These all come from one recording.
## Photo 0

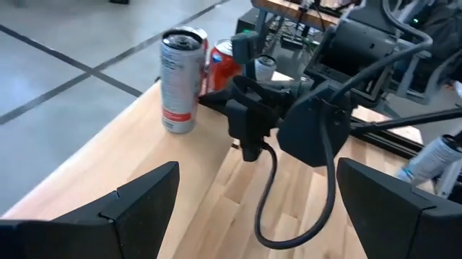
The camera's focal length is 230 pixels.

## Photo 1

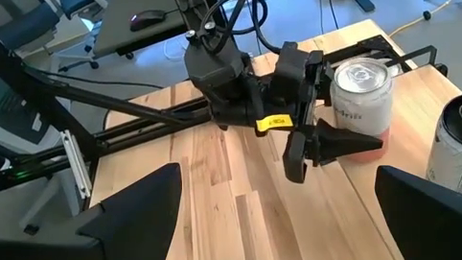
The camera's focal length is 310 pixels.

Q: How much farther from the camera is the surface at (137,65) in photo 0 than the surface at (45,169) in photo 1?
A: 1.31 metres.
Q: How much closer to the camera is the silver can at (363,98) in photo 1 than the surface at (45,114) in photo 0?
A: 1.26 metres.
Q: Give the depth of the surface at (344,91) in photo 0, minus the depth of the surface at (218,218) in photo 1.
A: -0.37 metres.
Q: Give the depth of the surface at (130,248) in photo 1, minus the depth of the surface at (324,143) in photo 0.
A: -0.13 metres.
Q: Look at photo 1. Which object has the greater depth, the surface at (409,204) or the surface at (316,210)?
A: The surface at (316,210).
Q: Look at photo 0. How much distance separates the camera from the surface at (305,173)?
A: About 0.58 metres.
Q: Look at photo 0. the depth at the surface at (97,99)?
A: About 1.75 metres.
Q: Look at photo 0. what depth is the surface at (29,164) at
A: About 1.32 metres.
